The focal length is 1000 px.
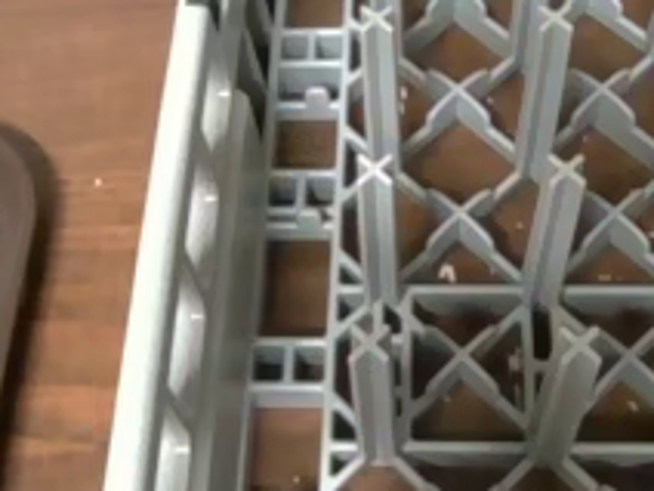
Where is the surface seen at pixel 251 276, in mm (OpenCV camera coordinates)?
(-25, 11, 339)

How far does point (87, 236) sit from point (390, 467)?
0.484 feet

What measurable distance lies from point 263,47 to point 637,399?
18.5 cm

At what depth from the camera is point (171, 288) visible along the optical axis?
257 mm

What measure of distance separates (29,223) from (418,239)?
0.14 meters

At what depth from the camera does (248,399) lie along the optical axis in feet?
1.07

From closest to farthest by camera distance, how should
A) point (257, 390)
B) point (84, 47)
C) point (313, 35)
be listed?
point (257, 390), point (313, 35), point (84, 47)

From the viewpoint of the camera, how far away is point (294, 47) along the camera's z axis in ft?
1.30

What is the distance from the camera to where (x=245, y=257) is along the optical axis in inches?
13.10

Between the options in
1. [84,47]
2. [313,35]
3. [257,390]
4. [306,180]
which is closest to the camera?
[257,390]

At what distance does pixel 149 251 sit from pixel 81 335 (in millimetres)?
115

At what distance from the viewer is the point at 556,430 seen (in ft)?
0.96

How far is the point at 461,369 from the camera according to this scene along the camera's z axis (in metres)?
0.32

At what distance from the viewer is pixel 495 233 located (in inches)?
13.97

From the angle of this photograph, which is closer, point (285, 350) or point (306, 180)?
point (285, 350)

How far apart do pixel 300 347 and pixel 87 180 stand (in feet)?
0.39

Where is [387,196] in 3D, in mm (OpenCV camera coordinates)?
(20, -16, 331)

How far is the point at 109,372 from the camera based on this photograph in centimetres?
35.2

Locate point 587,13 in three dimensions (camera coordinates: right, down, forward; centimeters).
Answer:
(10.4, -9.2, 39.8)

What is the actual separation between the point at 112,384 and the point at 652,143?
0.688 ft

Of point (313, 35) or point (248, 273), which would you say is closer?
point (248, 273)

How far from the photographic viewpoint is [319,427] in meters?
0.33
